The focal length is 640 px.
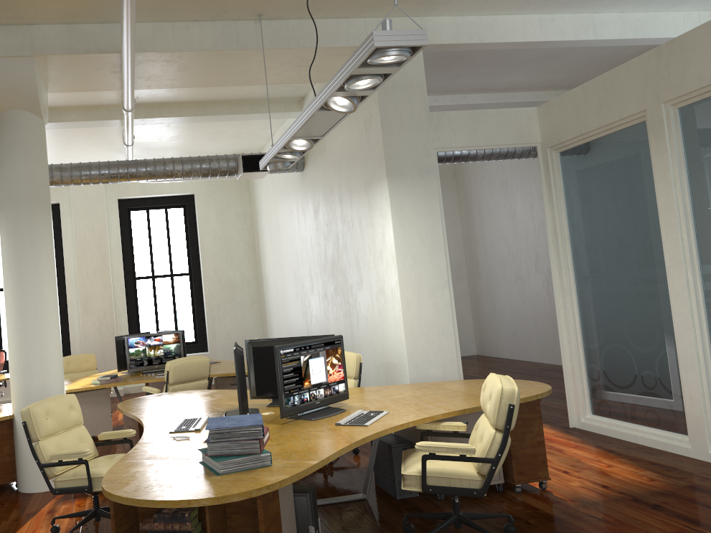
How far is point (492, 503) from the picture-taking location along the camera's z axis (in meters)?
4.91

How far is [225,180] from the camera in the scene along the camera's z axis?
13057mm

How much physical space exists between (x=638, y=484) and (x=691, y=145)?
107 inches

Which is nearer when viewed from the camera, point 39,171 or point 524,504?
point 524,504

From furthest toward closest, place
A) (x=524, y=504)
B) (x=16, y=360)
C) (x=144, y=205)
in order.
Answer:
1. (x=144, y=205)
2. (x=16, y=360)
3. (x=524, y=504)

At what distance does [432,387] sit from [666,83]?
124 inches

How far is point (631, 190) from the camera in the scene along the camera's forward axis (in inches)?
251

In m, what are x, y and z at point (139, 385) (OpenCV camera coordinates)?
(-4.25, 2.38, 12.11)

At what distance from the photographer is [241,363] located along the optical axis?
4.58 meters

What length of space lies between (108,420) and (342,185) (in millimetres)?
4275

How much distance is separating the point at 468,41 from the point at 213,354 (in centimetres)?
806

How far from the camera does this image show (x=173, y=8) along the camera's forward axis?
5.79 meters

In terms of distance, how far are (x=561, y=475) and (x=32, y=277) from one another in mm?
4954

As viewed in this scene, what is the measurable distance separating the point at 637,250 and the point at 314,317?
452 cm

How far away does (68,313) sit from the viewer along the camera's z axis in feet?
38.6

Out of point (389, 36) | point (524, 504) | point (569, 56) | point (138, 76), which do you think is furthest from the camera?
point (569, 56)

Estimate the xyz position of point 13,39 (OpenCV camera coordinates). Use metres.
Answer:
(-3.19, -2.15, 5.51)

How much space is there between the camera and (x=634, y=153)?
630cm

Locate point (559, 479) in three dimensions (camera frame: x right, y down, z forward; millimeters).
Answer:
(1573, 1682, 5452)

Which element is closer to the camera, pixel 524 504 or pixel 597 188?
pixel 524 504

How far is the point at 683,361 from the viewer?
5924 mm

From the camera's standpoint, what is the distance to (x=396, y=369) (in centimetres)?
689

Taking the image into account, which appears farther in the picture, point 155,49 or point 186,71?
point 186,71
